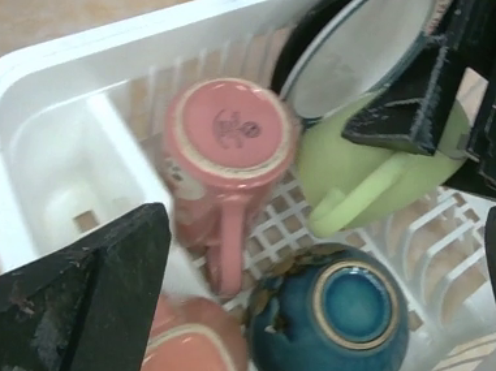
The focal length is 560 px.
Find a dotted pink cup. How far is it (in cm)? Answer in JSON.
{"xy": [231, 132], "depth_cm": 35.8}
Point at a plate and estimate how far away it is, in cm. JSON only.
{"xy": [357, 56], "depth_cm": 46.6}
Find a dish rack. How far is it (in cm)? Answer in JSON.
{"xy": [63, 106], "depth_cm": 34.8}
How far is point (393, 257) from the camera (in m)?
0.476
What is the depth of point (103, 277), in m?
0.107
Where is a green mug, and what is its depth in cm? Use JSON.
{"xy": [361, 181], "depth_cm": 34.5}
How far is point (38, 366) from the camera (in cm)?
8.4
